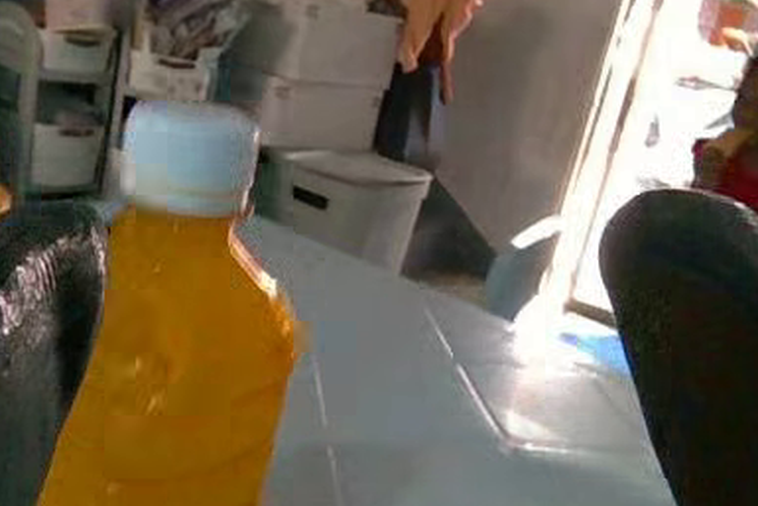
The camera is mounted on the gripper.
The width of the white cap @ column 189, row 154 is 2.7 cm.
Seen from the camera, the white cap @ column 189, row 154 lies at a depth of 16.0 cm.
